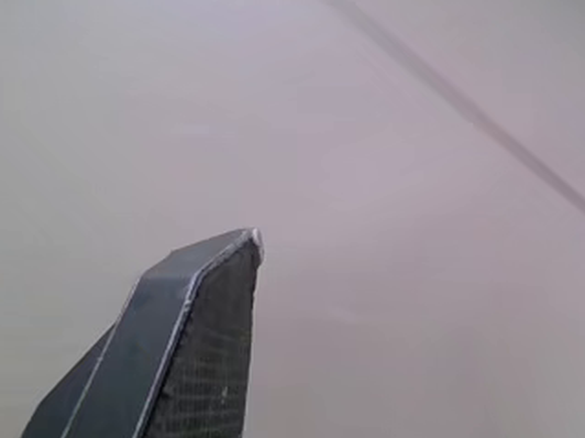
The camera depth at the spot at (220,253) is 86 millimetres.
From the viewpoint of this photo, the spot at (129,358) is 68 millimetres away.
The estimated depth of the spot at (173,372) from the camera is 66 millimetres.
The spot at (173,372) and the spot at (582,206) are 211 millimetres apart.
From the viewpoint of this photo, the spot at (246,272) is 96 millimetres away.
